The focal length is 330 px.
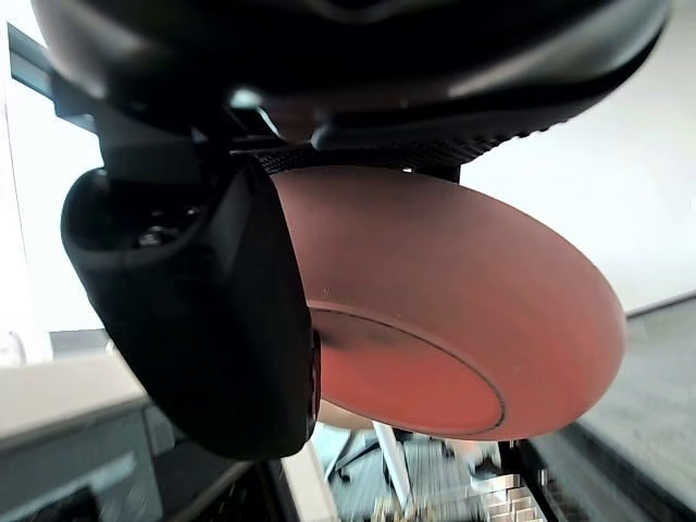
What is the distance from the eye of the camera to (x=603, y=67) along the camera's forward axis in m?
0.05

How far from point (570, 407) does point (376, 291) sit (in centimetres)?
8.4

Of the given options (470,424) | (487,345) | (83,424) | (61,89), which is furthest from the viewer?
(83,424)

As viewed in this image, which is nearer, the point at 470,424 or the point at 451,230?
the point at 451,230

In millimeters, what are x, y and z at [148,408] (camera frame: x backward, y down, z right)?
(-305, 131, -190)

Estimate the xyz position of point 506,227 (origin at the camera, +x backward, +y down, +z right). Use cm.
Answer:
(-9.2, -1.1, 4.2)

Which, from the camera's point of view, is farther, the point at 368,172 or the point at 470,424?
the point at 470,424

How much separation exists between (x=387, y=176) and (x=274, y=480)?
0.51m

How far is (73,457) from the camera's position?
236 millimetres

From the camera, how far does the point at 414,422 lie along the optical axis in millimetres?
183

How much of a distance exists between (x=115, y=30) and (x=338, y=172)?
6.2 cm

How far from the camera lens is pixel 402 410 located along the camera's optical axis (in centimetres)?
18.1

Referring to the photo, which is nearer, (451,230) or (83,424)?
(451,230)

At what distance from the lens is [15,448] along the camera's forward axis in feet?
0.67

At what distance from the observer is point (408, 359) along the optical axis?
0.15m

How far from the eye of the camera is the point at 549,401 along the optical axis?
112 millimetres

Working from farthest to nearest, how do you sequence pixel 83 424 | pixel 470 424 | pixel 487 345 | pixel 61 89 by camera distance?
pixel 83 424, pixel 470 424, pixel 487 345, pixel 61 89

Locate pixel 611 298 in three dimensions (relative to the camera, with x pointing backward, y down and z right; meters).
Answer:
(-0.108, 0.010, 0.084)

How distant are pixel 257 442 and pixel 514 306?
0.07 metres

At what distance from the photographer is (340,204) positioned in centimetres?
9.5

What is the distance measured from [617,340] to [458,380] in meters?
0.06

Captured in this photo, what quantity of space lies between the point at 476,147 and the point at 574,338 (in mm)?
66

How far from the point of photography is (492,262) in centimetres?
9.0
